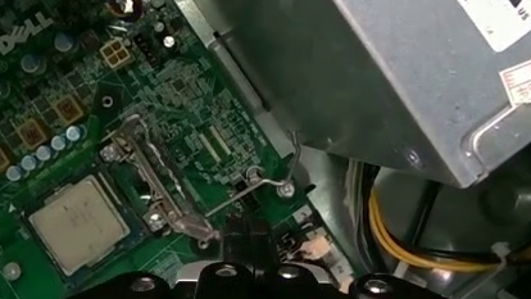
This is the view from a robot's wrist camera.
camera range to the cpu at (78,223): 214 mm
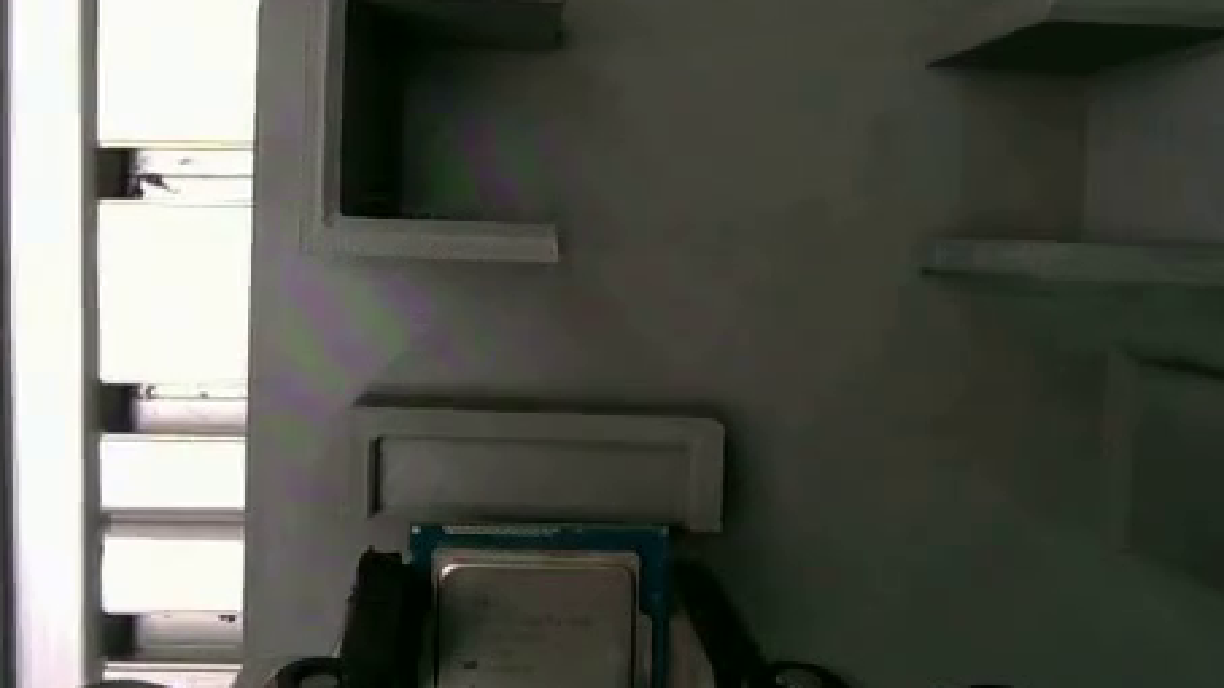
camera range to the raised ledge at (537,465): 166 mm
